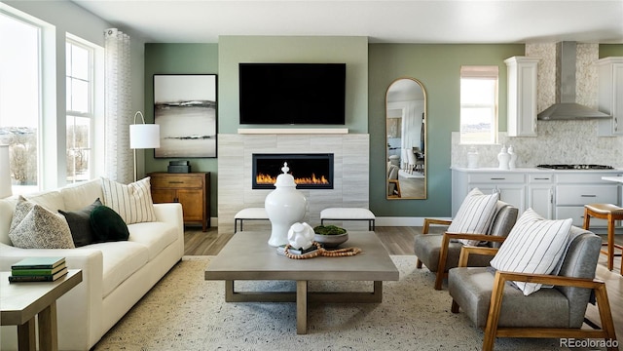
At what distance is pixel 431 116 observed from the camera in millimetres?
6637

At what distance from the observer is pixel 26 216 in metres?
2.88

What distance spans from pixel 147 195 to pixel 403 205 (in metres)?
3.71

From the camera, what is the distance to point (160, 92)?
657cm

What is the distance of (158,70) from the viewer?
6.57 m

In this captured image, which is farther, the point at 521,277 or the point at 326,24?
the point at 326,24

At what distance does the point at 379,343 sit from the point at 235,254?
3.71 ft

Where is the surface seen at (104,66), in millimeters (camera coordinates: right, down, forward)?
(-2387, -1253, 5359)

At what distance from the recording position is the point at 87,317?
2570mm

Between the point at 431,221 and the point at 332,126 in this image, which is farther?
the point at 332,126

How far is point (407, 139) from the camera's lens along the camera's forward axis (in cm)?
663

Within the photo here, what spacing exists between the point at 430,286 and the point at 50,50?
403 cm

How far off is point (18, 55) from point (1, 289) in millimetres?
2761

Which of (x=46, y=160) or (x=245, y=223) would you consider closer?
(x=46, y=160)

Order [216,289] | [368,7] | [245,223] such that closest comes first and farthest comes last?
[216,289] < [368,7] < [245,223]

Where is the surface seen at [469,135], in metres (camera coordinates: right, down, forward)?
(2.30, -0.59, 6.77)

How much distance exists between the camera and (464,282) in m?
2.84

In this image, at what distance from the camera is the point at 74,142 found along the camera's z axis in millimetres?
5008

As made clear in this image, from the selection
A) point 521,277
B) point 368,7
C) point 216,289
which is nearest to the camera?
point 521,277

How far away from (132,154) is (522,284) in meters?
5.08

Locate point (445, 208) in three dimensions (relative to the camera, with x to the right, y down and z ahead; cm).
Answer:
(194, 47, 675)

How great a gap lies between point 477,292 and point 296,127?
395 cm

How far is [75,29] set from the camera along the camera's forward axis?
15.5 feet
